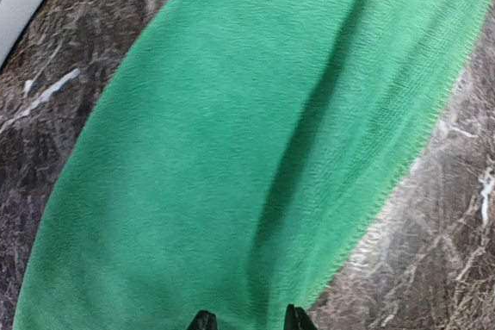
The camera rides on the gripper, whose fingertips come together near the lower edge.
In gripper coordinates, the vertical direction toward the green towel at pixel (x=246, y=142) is up.
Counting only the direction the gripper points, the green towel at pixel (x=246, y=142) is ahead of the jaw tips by 0.059 meters.
